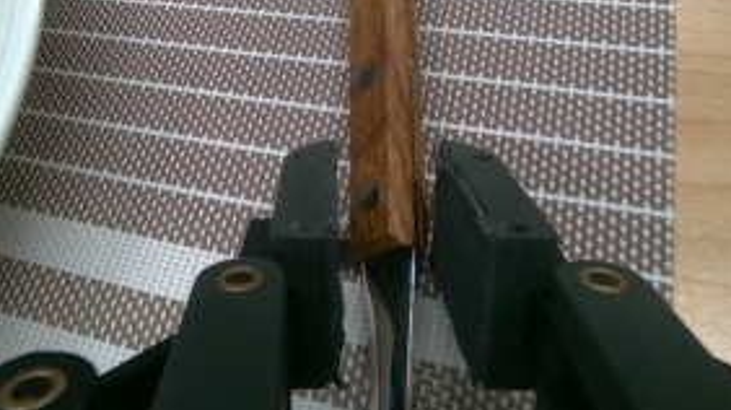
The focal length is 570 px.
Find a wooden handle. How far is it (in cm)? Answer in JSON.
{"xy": [387, 138], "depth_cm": 9.3}
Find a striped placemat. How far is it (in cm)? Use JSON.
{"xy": [187, 81], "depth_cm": 14.0}
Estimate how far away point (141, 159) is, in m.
0.13
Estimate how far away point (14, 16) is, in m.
0.11
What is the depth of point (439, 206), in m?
0.09
